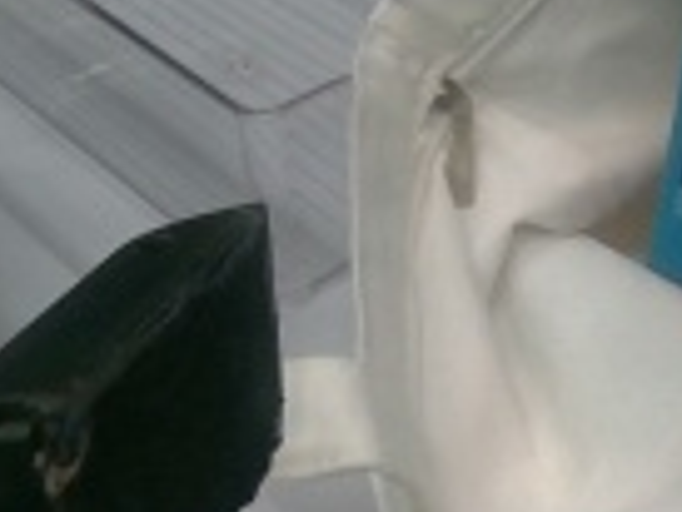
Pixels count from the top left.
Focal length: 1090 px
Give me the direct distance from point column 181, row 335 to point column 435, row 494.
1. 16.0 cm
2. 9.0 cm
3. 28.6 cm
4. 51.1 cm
1
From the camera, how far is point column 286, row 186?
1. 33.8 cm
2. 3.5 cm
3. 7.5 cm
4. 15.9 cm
1
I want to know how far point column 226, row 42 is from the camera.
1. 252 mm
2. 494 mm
2
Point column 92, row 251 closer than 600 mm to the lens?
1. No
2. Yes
2
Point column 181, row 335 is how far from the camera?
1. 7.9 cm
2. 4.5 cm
1
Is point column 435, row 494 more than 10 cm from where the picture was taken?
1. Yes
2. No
1
